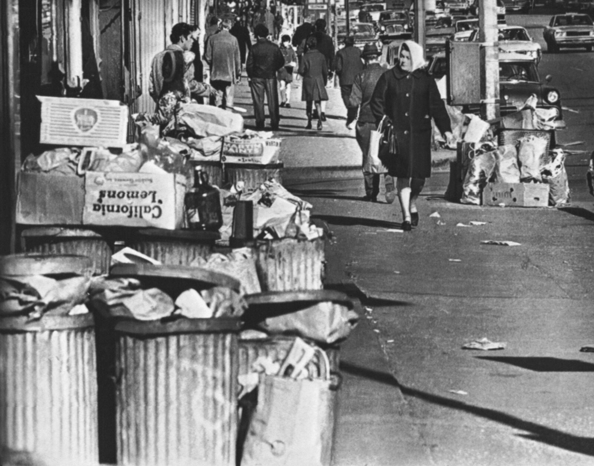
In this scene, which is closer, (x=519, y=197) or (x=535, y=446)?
(x=535, y=446)

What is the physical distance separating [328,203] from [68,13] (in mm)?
3655

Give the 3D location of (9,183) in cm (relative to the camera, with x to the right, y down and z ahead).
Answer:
(-151, -26, 688)

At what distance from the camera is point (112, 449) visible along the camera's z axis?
17.4ft

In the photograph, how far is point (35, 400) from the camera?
16.3 feet

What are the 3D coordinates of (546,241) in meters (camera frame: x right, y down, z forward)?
(2.29, 0.08, 12.00)

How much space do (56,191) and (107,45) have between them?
977cm

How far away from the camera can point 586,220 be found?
13336mm

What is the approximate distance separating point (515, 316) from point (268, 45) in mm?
12808

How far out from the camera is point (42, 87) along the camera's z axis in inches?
408

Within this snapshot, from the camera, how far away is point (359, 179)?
56.1 feet

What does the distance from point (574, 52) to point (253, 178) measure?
3842 centimetres

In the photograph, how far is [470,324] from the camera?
841cm

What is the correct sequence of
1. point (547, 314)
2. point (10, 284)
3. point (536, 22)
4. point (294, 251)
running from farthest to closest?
1. point (536, 22)
2. point (547, 314)
3. point (294, 251)
4. point (10, 284)

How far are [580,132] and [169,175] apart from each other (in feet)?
63.4

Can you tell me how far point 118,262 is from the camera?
5508mm

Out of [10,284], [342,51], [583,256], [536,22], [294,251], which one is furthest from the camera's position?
[536,22]

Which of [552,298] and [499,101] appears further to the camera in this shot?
[499,101]

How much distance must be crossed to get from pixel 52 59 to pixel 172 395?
6.89 metres

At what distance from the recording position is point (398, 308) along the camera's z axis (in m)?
8.91

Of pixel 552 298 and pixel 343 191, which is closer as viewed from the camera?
pixel 552 298

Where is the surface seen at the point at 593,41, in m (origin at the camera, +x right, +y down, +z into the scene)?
(10.80, -6.98, 47.62)

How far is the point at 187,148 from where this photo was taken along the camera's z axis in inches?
426
